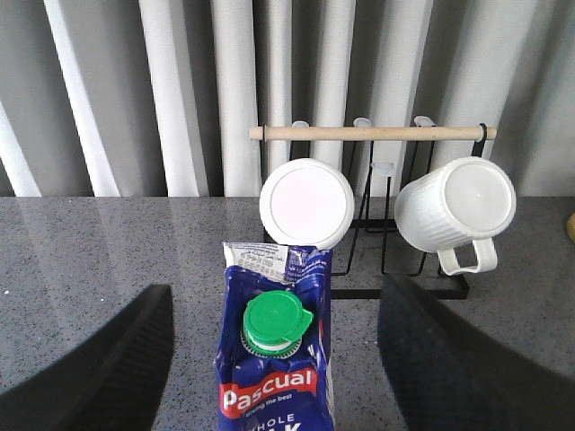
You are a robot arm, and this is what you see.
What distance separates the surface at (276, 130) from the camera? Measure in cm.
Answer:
around 44.2 cm
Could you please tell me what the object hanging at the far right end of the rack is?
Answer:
A white mug
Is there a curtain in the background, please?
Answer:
Yes, there is.
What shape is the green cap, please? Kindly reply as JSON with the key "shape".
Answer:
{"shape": "round"}
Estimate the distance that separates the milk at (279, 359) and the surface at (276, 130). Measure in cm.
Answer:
around 26.8 cm
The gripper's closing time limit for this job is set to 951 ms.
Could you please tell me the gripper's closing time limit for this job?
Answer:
The gripper's closing time limit is 951 ms.
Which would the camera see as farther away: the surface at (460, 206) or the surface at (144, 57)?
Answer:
the surface at (144, 57)
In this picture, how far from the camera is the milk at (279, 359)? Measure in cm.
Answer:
around 21.7 cm
